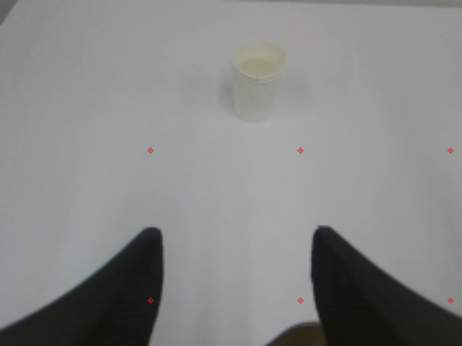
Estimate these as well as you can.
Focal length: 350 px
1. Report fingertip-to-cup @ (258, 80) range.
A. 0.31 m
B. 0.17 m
A
